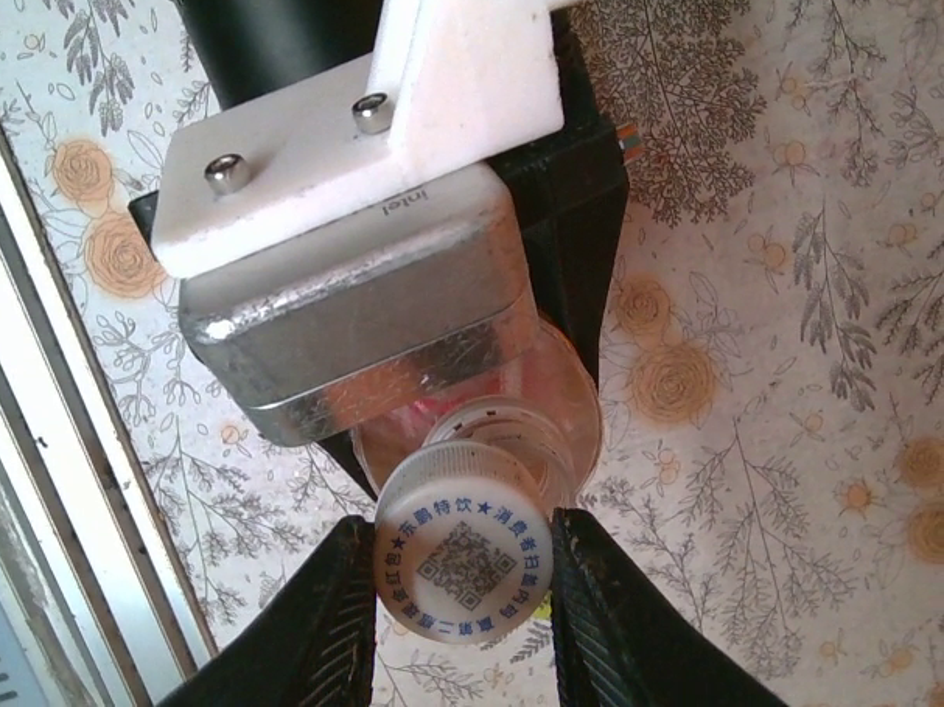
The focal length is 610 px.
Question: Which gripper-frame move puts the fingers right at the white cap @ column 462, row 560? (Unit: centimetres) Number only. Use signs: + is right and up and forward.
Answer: (0.0, -0.1, -0.3)

